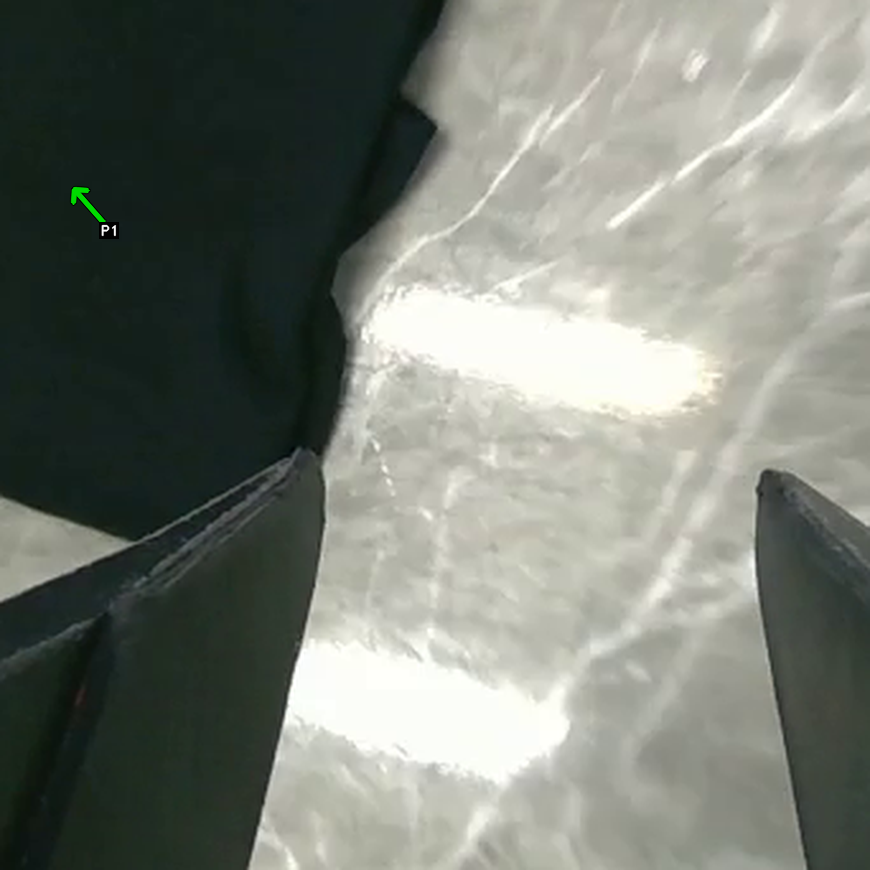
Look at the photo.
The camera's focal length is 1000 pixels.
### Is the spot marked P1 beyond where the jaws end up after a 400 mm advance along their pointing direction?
no

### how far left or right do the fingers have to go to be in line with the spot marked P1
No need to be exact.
left: 178 mm

